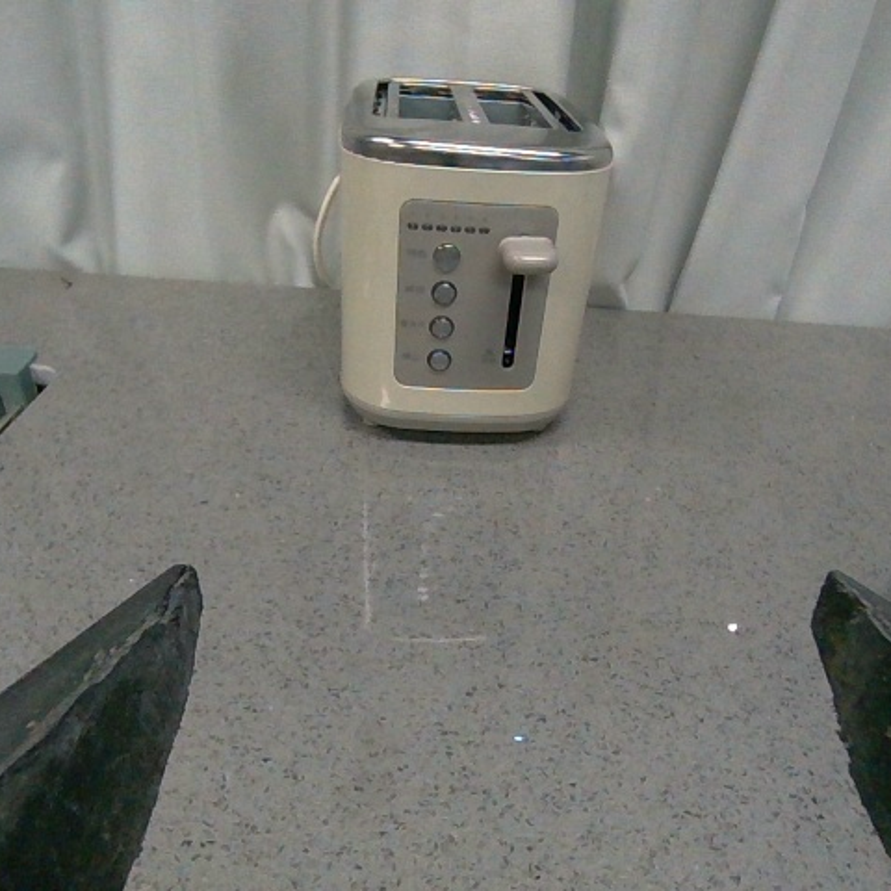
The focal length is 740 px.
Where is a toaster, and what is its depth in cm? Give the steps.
Pixel: (476, 184)
Edges: (341, 250), (591, 262)
Size in pixels = √((591 - 341)² + (262 - 250)²) = 250 px
Actual size ≈ 14.4 cm
Depth = focal length · actual size / size in pixels = 740 · 14.4 / 250 = 42.6 cm
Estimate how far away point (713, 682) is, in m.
0.333
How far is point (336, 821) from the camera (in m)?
0.267
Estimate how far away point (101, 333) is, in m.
0.603
